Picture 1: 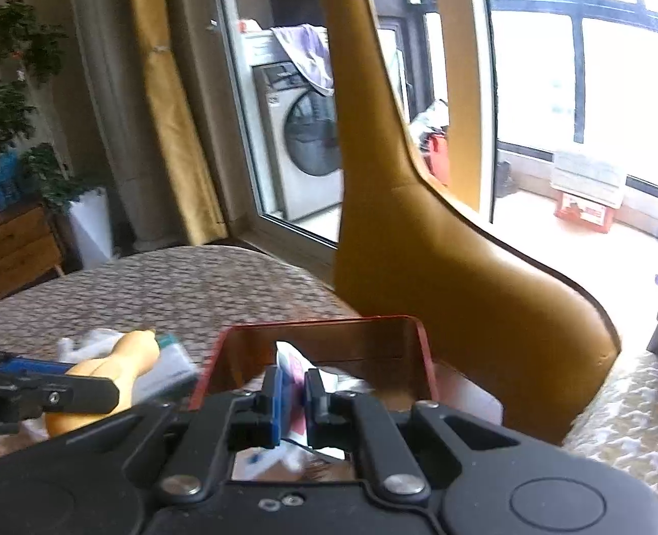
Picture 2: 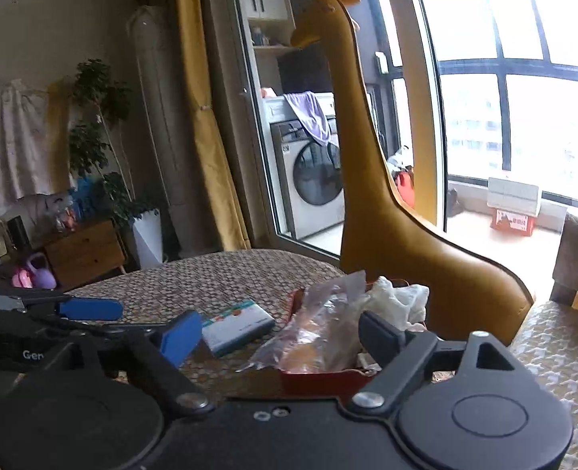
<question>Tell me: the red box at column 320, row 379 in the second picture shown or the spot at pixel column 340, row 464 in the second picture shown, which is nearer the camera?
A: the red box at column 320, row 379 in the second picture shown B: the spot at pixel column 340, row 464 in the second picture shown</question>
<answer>B</answer>
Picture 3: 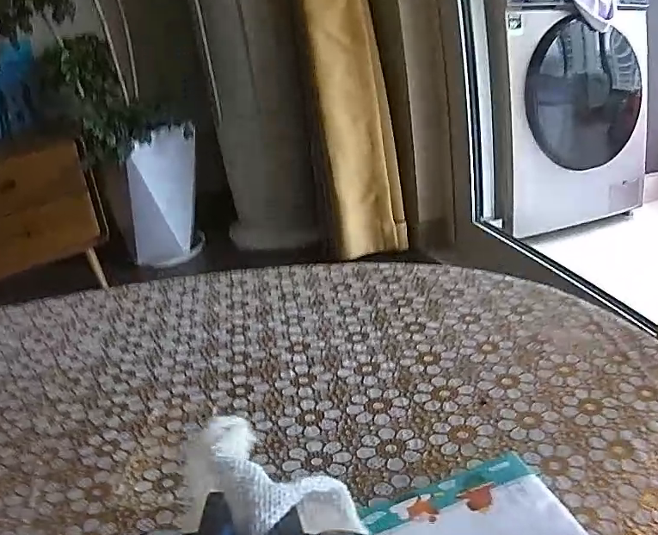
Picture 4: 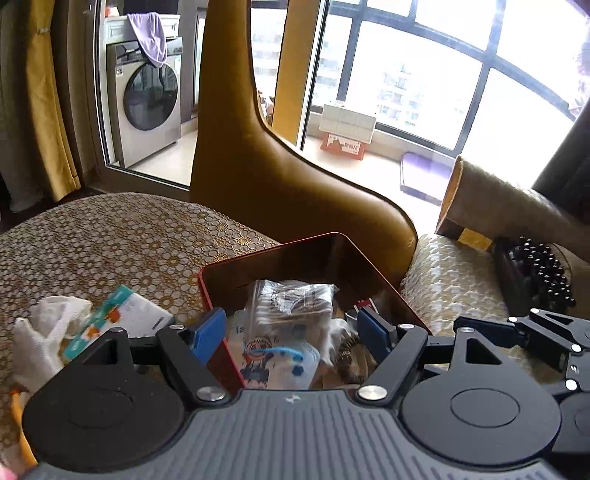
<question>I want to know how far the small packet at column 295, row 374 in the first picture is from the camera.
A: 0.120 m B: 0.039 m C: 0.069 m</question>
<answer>A</answer>
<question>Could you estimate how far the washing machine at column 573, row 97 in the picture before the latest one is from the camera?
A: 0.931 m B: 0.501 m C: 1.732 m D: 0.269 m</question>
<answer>C</answer>
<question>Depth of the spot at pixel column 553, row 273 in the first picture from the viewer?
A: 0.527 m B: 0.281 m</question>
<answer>A</answer>
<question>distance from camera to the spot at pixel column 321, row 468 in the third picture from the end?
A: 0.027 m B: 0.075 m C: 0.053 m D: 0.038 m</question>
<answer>D</answer>
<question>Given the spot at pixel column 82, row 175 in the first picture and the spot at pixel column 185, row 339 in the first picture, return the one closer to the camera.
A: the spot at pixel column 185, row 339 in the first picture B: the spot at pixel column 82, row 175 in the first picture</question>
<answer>A</answer>
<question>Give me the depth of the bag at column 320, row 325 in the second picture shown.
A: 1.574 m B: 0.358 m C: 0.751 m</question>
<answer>B</answer>
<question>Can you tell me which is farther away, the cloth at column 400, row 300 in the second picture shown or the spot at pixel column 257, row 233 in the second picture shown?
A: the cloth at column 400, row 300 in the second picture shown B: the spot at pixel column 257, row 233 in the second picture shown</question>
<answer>B</answer>
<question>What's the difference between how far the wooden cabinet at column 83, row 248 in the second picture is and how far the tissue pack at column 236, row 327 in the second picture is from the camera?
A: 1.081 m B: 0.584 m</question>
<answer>A</answer>
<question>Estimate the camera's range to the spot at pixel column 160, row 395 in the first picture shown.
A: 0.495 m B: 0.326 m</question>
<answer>B</answer>
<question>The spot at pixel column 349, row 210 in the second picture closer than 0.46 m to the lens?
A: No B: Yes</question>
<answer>A</answer>
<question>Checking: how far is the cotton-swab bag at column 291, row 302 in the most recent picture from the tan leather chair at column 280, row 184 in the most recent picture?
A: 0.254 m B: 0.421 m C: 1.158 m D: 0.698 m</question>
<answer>B</answer>
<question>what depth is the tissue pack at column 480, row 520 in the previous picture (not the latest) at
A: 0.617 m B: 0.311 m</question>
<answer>B</answer>
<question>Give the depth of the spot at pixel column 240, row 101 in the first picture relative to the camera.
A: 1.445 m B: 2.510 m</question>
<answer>A</answer>
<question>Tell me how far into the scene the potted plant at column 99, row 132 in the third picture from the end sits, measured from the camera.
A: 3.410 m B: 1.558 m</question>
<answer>B</answer>
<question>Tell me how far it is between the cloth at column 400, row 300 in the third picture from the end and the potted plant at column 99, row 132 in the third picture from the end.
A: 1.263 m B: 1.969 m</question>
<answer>B</answer>
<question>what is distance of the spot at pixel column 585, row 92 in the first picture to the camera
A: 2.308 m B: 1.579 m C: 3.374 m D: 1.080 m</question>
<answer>B</answer>
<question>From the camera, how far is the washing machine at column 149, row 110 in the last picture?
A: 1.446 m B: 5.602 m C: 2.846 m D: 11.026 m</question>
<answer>A</answer>
